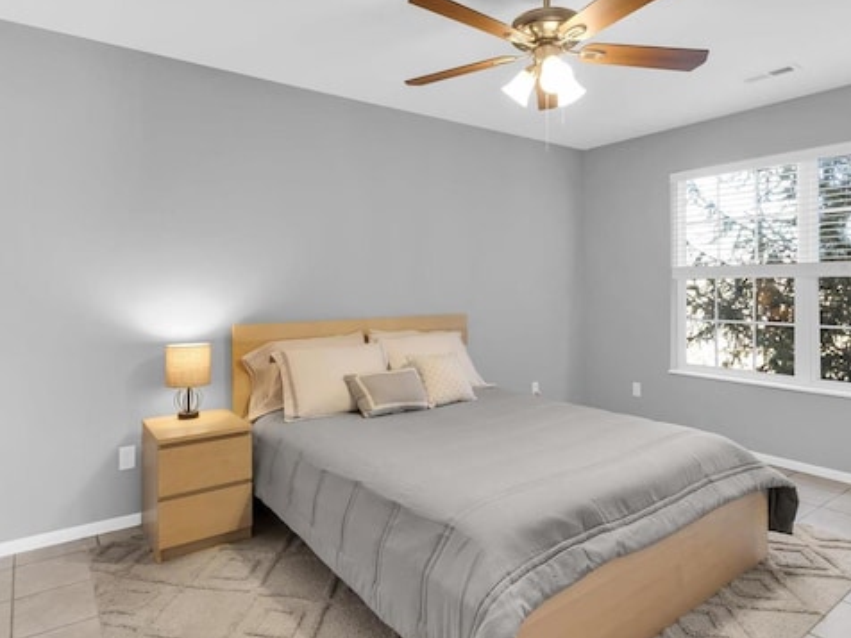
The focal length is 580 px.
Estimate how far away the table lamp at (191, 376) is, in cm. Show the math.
Edges: (188, 342), (188, 419)
Physical span ~ 39.8 cm
Span in pixels = 419 - 342 = 77 px
Distance from the camera = focal length * physical span / span in pixels = 580 * 39.8 / 77 = 299.8 cm
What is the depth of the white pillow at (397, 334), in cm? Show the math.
Edges: (367, 334), (420, 334)
Physical span ~ 36.3 cm
Span in pixels = 420 - 367 = 53 px
Distance from the camera = focal length * physical span / span in pixels = 580 * 36.3 / 53 = 397.2 cm
